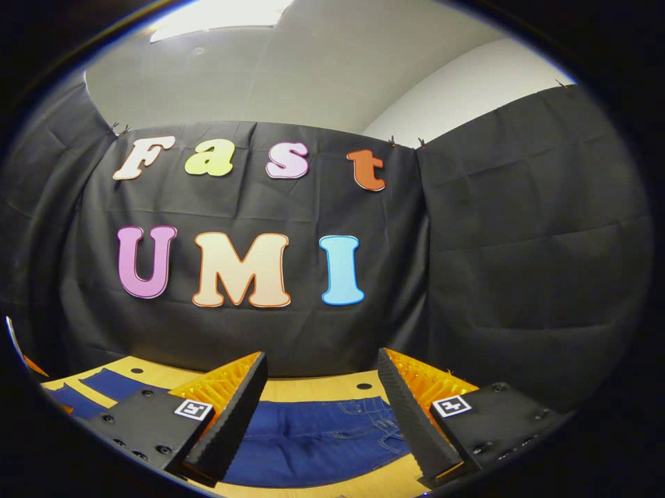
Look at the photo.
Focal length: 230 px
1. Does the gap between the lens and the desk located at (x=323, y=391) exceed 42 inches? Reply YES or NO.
NO
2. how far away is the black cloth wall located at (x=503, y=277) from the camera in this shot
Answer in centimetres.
~67.8 centimetres
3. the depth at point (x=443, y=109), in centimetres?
~107.6 centimetres
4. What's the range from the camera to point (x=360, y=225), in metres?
~0.882 metres
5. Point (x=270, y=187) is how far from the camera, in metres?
~0.775 metres
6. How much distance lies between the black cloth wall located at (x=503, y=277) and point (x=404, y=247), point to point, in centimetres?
~46.5 centimetres
